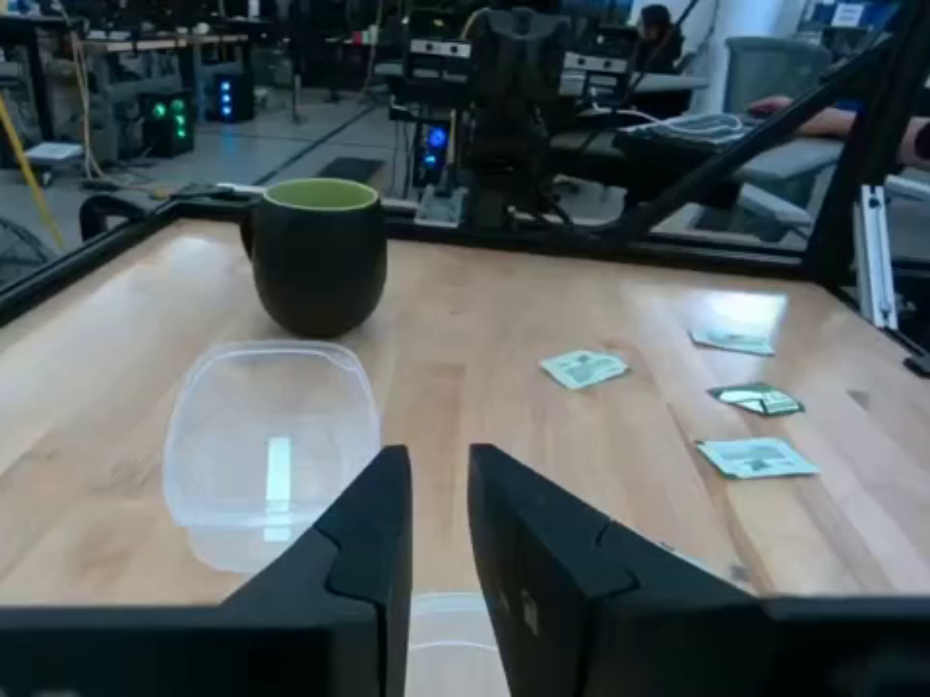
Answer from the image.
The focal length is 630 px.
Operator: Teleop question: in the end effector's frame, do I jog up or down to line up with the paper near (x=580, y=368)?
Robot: Down
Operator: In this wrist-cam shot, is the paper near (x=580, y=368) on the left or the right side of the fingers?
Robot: Right
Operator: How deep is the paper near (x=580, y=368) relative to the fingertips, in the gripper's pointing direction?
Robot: 34 cm
